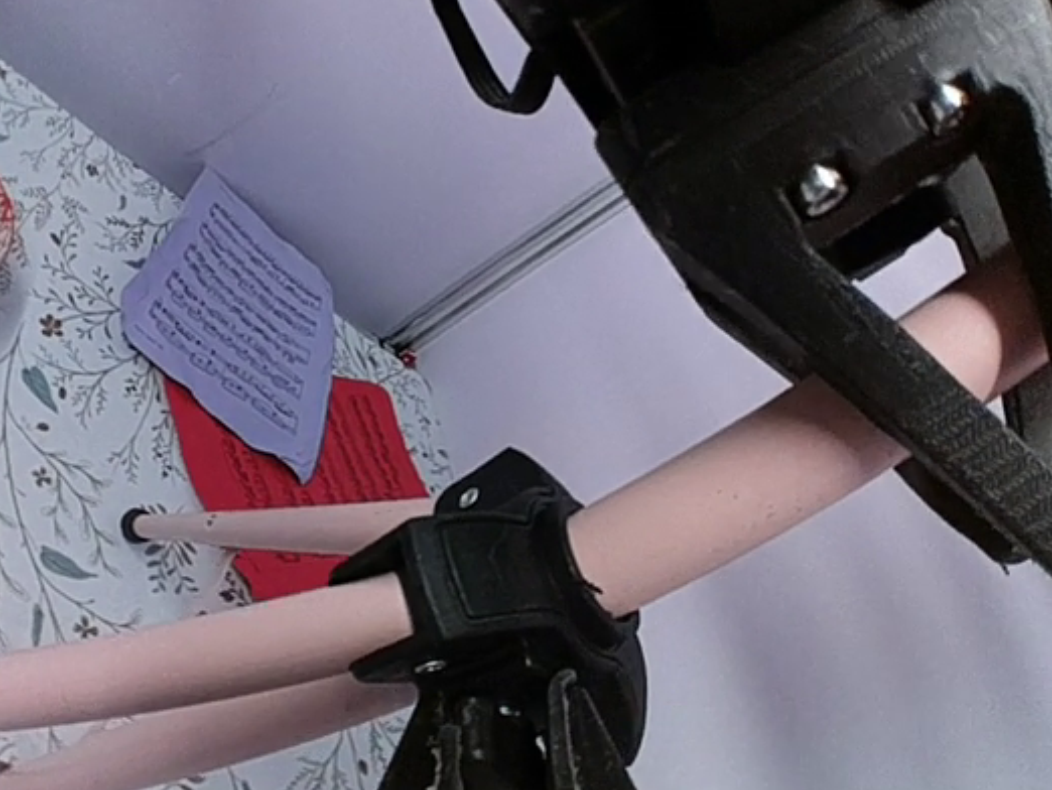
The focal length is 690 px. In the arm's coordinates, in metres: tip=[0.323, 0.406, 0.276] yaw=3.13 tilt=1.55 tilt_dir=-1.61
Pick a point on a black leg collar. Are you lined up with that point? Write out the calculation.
Black leg collar: at (494, 579)
Where the gripper would land if lowered vertically: (505, 714)
Gap right in the picture ≈ -0.019 m
Gap up in the picture ≈ 0.007 m
Picture right, in the arm's axes = (cos(yaw), sin(yaw)) = (cos(3.13), sin(3.13)) = (-1.000, 0.012)
Picture up, in the arm's axes = (-sin(yaw), cos(yaw)) = (-0.012, -1.000)
Move = gap right × picture right + gap up × picture up = -0.019 × (-1.000, 0.012) + 0.007 × (-0.012, -1.000) = (0.019, -0.007) m
Target = tip + move = (0.323, 0.406) + (0.019, -0.007) = (0.342, 0.399) m
Distance to move = √(0.019² + (-0.007)²) = 0.02025 m
Lined up (within 0.02 m)? 0.02025 ≥ 0.02, so no
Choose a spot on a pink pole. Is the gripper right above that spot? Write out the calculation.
Pink pole: at (756, 478)
Where the gripper would land if lowered vertically: (505, 714)
Gap right in the picture ≈ -0.006 m (measured in the arm's xy plane; from this camera angle, the point appears right of the landing spot)
Gap up in the picture ≈ 0.013 m
Picture right, in the arm's axes = (cos(yaw), sin(yaw)) = (cos(3.13), sin(3.13)) = (-1.000, 0.012)
Picture up, in the arm's axes = (-sin(yaw), cos(yaw)) = (-0.012, -1.000)
Move = gap right × picture right + gap up × picture up = -0.006 × (-1.000, 0.012) + 0.013 × (-0.012, -1.000) = (0.006, -0.013) m
Target = tip + move = (0.323, 0.406) + (0.006, -0.013) = (0.329, 0.393) m
Distance to move = √(0.006² + (-0.013)²) = 0.014 m
Lined up (within 0.02 m)? 0.014 < 0.02, so yes
